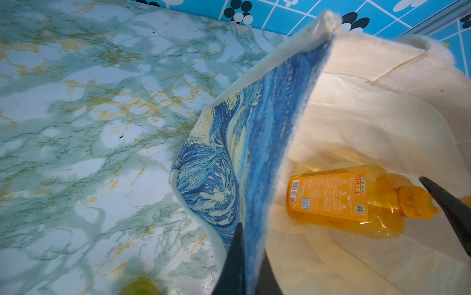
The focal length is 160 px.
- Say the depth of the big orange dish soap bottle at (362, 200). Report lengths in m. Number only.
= 0.206
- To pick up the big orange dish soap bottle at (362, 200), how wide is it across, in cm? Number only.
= 8.6
